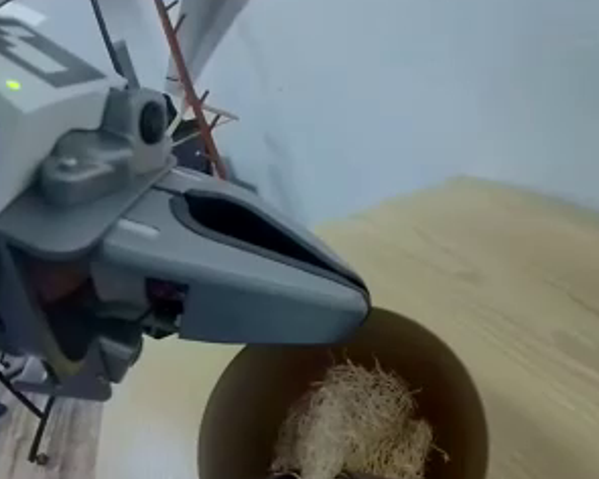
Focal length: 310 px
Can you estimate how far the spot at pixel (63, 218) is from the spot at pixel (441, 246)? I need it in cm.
Just about 32.5 centimeters.
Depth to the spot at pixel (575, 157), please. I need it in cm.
It's 31.7 centimeters away.
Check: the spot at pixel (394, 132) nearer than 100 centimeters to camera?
Yes
